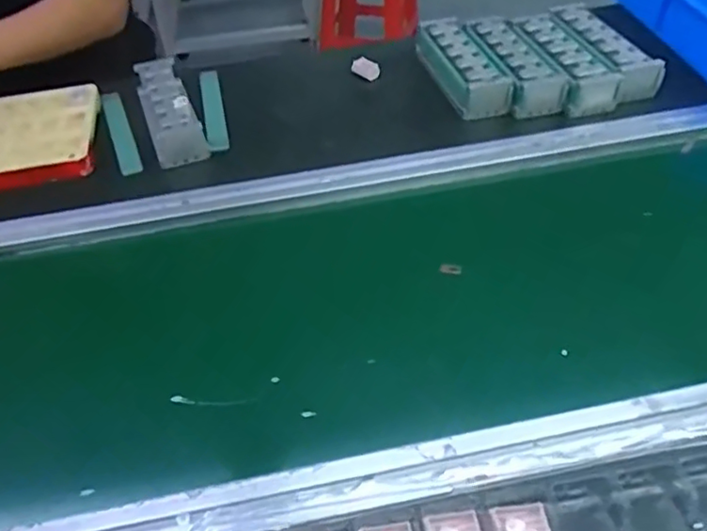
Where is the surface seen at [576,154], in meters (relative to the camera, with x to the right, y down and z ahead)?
(0.252, -0.125, 0.710)

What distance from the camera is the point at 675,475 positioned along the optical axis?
41.3cm

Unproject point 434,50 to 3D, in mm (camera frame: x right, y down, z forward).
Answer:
(106, -282, 810)

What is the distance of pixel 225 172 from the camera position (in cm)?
72.4

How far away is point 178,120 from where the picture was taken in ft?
2.293

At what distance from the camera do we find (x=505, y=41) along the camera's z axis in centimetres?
80.7

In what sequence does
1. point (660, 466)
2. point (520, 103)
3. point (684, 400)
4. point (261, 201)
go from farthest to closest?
point (520, 103) > point (261, 201) > point (684, 400) > point (660, 466)

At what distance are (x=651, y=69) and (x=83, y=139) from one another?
0.679 m

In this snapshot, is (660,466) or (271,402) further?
(271,402)

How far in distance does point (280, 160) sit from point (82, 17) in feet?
1.343

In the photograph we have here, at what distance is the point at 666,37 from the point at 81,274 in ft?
2.686

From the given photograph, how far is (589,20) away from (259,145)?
482mm

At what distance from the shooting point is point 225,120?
771 mm

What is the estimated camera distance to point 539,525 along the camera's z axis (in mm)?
399

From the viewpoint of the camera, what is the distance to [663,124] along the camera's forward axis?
0.745m

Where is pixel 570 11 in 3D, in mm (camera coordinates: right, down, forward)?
(297, -349, 862)

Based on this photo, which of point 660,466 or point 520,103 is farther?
point 520,103

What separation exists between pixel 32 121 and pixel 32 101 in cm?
3.8

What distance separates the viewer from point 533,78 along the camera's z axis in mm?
740

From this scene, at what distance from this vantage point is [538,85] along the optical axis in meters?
0.734

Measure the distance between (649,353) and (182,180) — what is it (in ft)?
2.661

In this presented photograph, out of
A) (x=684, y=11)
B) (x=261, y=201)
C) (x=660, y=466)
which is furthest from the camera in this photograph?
(x=684, y=11)
